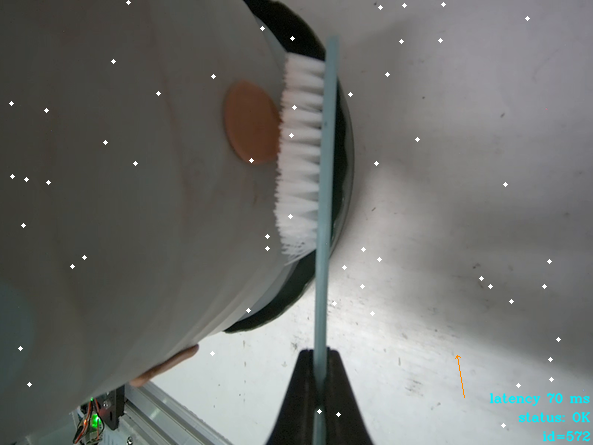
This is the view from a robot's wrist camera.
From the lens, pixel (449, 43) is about 0.12 m away.
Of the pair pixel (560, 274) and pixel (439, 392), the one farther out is pixel (439, 392).
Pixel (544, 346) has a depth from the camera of 0.11 m.
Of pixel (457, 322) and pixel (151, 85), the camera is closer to pixel (151, 85).
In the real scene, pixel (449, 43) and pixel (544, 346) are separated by 0.15 m, point to point.
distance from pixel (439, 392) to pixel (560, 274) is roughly 0.08 m
